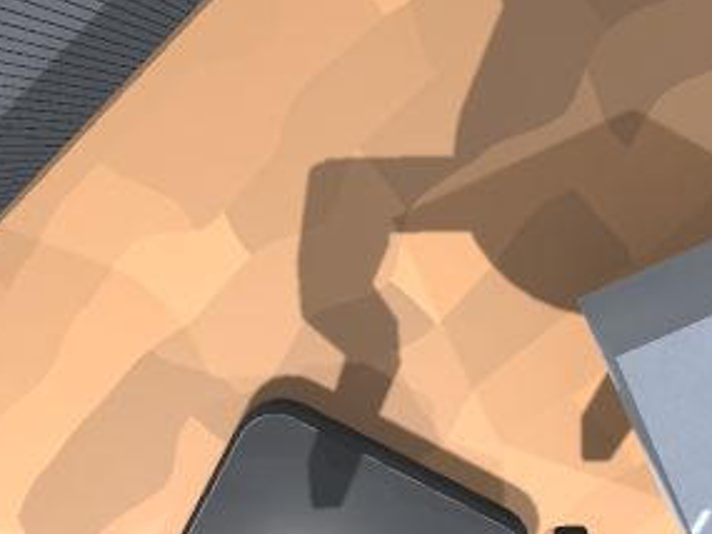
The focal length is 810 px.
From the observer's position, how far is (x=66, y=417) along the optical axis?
0.195 meters

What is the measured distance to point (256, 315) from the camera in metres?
0.185

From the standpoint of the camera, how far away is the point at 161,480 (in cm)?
19.4

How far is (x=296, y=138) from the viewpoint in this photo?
178 mm

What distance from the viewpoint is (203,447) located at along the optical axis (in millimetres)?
191

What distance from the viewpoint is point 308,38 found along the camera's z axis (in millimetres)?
175
